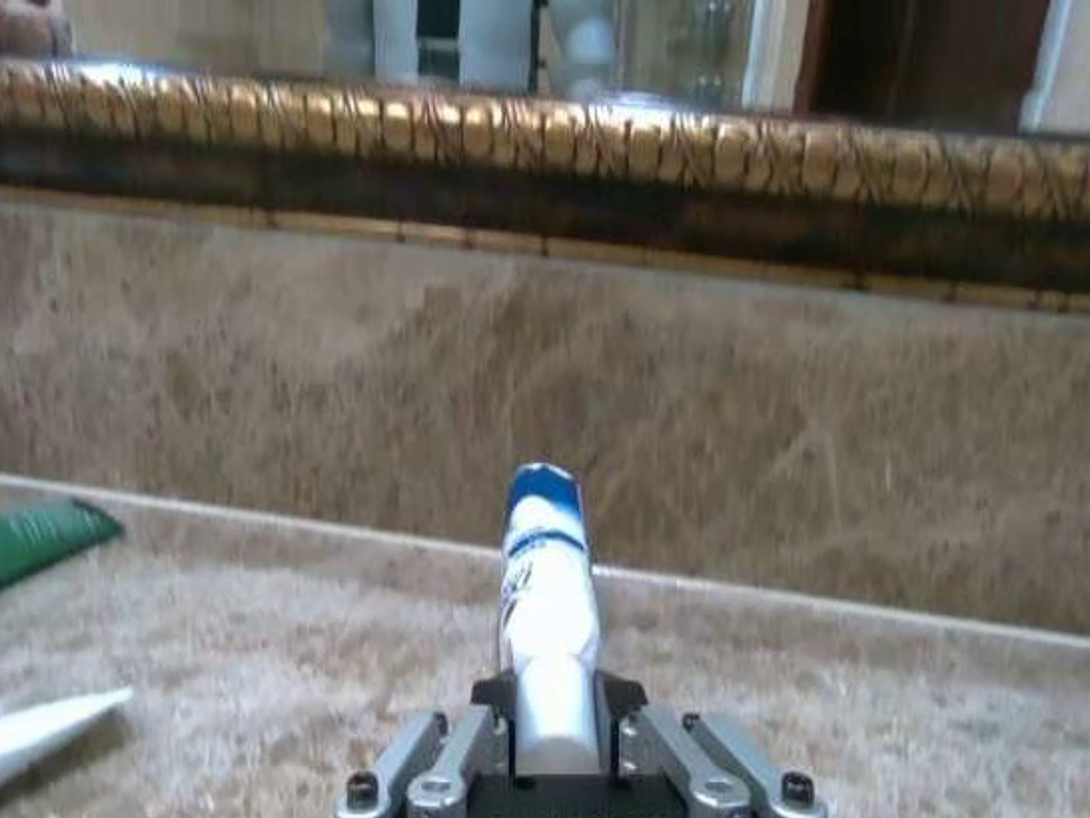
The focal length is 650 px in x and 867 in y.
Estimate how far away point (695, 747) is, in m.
0.157
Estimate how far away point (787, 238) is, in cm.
31.1
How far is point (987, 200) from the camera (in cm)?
28.8
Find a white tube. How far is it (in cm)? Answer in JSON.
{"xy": [545, 599], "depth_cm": 23.4}
